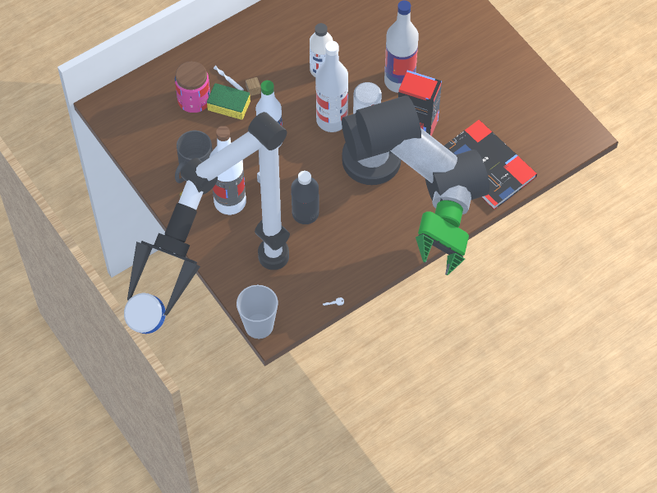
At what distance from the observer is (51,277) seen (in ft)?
13.962

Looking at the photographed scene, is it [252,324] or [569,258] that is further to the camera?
[569,258]

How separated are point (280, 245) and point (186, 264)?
309mm

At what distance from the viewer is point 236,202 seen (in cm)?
393.0

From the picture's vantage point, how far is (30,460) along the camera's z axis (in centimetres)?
463.2

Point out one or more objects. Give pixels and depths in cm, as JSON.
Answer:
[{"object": "cup", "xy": [257, 310], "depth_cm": 382.6}, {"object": "jar", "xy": [192, 86], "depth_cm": 401.2}]

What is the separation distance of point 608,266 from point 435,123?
1078mm

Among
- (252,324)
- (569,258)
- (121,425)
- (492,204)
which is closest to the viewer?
(252,324)

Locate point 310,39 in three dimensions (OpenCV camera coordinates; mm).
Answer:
(-45, -499, 4067)

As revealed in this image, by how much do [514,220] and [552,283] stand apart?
234 mm

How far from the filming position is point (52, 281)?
4.269m

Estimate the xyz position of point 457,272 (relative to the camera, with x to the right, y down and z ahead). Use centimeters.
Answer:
(37.5, 7.6, 491.5)

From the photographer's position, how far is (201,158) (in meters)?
3.922

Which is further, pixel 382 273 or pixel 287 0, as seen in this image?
pixel 287 0

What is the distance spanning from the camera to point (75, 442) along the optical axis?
4.658 meters

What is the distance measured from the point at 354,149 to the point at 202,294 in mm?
1131

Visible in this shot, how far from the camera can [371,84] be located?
4.002 m

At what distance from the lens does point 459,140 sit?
4.048 m
